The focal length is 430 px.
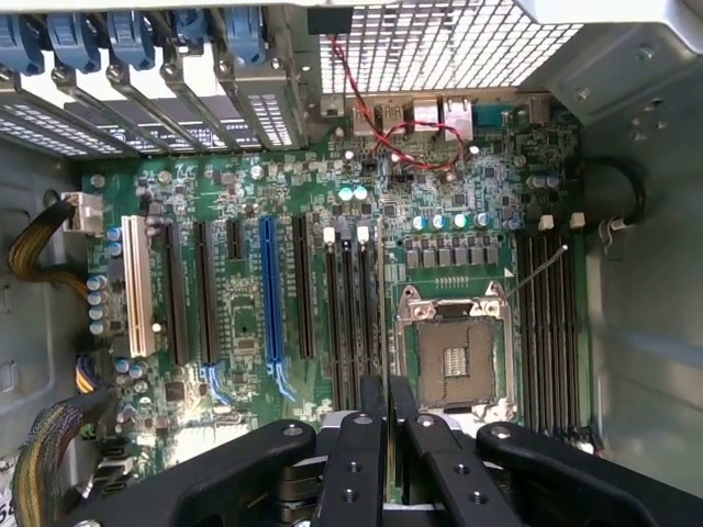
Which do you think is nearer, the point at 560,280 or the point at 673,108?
the point at 673,108

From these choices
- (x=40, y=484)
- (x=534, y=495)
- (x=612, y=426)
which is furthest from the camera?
(x=612, y=426)

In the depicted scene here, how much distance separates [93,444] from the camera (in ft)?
0.884

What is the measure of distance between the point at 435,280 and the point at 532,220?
7.5cm

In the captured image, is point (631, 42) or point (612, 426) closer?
point (631, 42)

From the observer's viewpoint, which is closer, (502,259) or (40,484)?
(40,484)

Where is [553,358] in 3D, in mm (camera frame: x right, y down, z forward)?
(135, 60, 287)

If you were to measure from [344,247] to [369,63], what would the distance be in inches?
4.41

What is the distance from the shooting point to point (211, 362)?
0.272 metres

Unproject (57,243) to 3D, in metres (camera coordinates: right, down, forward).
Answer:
(-0.178, -0.015, 0.260)

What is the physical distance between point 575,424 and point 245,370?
22.3 centimetres

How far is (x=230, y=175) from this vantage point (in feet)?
0.906

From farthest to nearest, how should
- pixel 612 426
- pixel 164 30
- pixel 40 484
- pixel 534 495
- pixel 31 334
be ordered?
pixel 612 426 > pixel 31 334 > pixel 40 484 > pixel 164 30 > pixel 534 495

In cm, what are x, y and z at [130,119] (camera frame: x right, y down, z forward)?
(-10.6, -7.2, 20.6)

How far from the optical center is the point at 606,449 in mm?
278

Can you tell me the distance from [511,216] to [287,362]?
0.175m

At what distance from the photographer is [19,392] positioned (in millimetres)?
223

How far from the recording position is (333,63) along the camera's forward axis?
20.2 centimetres

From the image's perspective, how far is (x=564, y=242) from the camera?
11.20 inches

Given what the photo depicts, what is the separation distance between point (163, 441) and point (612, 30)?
32.5cm

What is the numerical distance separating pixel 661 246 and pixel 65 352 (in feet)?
1.128

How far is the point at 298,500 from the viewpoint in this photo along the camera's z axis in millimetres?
97

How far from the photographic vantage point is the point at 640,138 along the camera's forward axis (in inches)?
9.05
